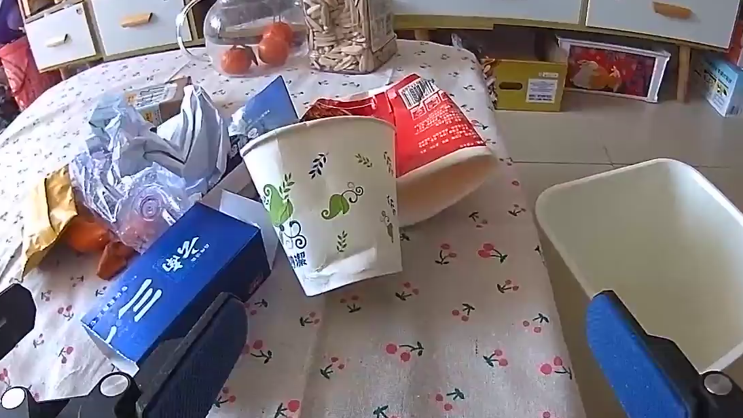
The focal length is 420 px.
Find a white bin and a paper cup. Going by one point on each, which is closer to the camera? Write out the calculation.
White bin: pixel (671, 255), depth ≈ 44.6 cm
Paper cup: pixel (331, 207), depth ≈ 19.5 cm
Compare the depths: 19.5 < 44.6
Answer: paper cup
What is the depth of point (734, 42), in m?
0.97
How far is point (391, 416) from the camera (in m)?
0.17
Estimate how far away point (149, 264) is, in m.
0.19
